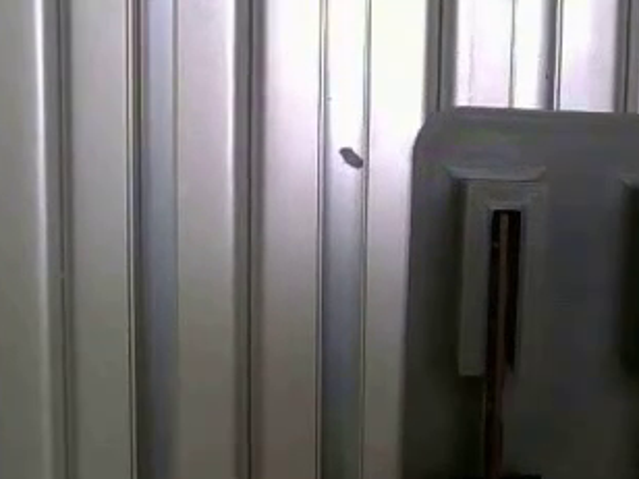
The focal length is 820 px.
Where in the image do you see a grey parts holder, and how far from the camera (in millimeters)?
[588,162], 160 millimeters

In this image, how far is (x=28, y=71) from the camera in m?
0.177

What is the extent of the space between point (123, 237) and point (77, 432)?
0.142 feet

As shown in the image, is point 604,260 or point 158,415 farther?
point 158,415

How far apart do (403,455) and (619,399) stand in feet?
0.153

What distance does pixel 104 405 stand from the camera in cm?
18.1

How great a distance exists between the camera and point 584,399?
0.536 feet

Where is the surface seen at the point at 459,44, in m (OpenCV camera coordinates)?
(0.029, -0.040, 0.168)

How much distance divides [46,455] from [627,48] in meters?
0.150

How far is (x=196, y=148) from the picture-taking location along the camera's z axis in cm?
17.5

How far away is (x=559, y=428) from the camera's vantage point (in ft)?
0.540

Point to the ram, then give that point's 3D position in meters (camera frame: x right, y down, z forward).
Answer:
(490, 349), at (0.034, 0.022, 0.160)

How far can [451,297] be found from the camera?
16.7cm

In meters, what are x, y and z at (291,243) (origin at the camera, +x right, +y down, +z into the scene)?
(-0.005, 0.001, 0.174)

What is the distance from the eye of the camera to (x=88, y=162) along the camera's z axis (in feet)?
0.583

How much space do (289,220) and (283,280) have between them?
13mm

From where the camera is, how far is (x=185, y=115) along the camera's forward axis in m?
0.175
